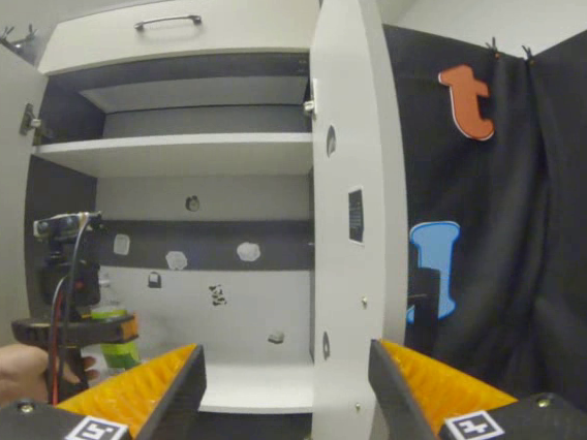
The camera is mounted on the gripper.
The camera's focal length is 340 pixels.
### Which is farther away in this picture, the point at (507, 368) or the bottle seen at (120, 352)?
the point at (507, 368)

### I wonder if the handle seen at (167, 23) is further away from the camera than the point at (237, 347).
no

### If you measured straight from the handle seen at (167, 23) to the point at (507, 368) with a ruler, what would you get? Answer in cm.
~141.6 centimetres

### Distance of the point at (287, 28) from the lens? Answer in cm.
~44.9 centimetres

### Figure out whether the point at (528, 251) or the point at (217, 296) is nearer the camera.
the point at (217, 296)

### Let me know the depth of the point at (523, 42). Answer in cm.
~96.0 centimetres

